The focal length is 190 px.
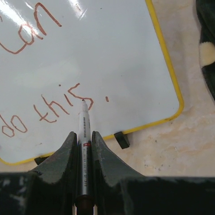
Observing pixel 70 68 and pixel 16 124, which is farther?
pixel 16 124

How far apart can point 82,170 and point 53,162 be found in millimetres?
17

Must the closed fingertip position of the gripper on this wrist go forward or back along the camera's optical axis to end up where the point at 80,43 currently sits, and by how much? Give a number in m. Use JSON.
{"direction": "forward", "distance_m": 0.089}

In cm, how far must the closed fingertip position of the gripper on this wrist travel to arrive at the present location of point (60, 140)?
18.8

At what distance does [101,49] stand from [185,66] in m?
0.171

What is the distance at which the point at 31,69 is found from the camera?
25.9 cm

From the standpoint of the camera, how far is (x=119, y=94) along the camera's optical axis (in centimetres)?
27.0

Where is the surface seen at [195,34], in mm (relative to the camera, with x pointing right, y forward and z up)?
(153, 351, 127)

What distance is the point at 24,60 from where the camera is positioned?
0.253m

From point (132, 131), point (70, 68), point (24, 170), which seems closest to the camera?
point (70, 68)

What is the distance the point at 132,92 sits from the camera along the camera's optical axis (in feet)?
0.877

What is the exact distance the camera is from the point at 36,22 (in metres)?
0.227

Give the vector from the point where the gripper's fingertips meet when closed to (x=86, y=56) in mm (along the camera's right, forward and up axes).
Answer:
(-10, 98, 86)

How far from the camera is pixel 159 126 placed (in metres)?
0.320

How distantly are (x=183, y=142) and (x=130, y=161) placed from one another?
3.42 inches

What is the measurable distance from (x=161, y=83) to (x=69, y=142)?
0.585ft

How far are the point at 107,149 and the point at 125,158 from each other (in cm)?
22.4

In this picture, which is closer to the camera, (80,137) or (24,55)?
(80,137)

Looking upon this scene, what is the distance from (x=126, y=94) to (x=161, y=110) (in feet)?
0.178

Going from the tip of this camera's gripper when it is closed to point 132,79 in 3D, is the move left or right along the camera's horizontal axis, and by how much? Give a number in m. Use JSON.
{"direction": "right", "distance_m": 0.048}

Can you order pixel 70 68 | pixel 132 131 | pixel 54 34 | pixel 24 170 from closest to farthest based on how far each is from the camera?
1. pixel 54 34
2. pixel 70 68
3. pixel 132 131
4. pixel 24 170

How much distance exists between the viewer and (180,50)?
1.155ft

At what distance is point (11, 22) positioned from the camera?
229 mm

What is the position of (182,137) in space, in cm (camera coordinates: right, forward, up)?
(11.4, 30.3, -4.6)

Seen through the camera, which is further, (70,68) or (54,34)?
(70,68)

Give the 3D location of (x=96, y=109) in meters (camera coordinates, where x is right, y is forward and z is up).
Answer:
(-0.017, 0.285, -0.002)

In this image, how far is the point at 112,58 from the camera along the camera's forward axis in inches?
9.63
